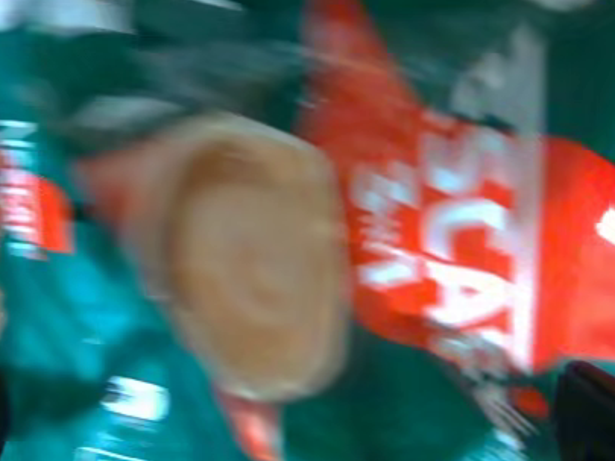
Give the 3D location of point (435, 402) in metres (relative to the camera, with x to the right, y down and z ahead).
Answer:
(0.031, 0.042, 0.121)

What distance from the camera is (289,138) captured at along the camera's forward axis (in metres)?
0.095

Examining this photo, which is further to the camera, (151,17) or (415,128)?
(415,128)

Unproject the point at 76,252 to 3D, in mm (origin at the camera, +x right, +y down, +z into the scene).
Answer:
(-61, 6, 126)

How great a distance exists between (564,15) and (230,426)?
0.120 meters

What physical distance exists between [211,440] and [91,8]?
0.092 metres

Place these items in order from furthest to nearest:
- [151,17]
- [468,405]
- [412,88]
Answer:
[468,405] > [412,88] > [151,17]

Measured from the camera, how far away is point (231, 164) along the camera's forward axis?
9.0 centimetres

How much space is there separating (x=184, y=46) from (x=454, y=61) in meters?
0.058

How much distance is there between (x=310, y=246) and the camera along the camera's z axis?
0.343 feet

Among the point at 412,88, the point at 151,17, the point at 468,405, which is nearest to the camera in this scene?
the point at 151,17

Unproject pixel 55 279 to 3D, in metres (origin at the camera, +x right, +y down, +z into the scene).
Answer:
(-0.069, 0.013, 0.131)

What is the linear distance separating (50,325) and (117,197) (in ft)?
0.228

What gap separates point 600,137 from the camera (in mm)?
127

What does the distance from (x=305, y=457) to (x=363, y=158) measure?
64 millimetres

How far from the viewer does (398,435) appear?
4.49 inches

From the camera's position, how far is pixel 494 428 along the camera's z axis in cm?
12.3

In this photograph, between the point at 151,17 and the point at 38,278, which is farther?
the point at 38,278

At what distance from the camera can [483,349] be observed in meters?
0.131

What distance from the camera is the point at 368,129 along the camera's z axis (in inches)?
4.10

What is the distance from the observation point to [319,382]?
101 millimetres

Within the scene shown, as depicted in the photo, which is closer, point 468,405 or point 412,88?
point 412,88
